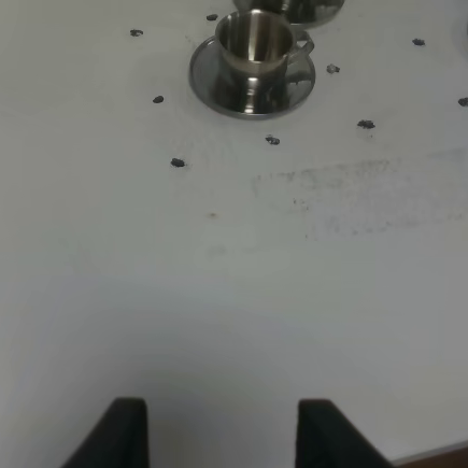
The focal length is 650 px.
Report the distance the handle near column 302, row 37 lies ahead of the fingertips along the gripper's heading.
Approx. 0.411 m.

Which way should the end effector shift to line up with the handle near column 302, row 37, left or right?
Right, judging by the image.

